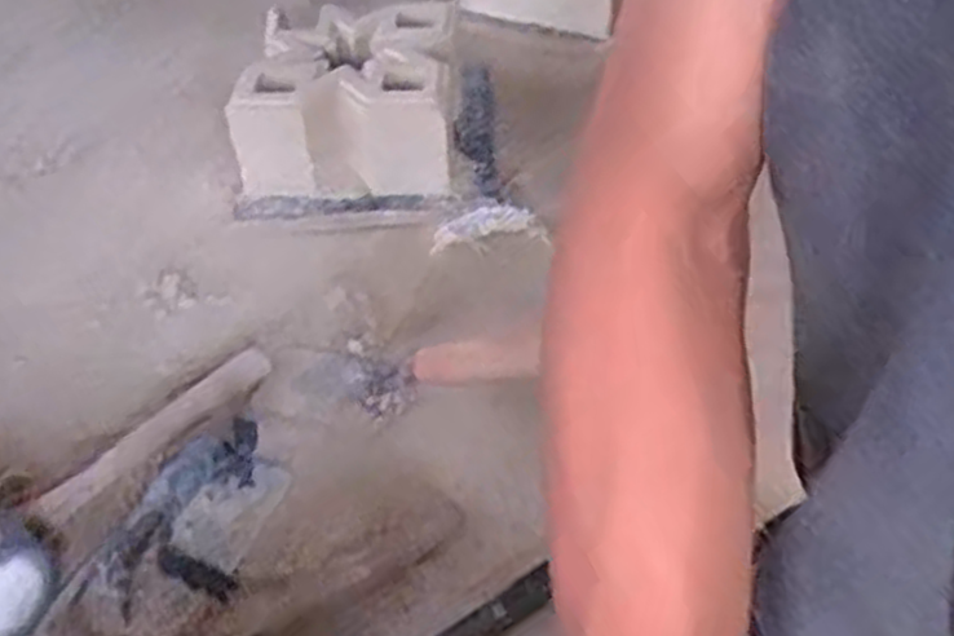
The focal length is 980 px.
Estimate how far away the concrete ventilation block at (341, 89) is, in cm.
98.6
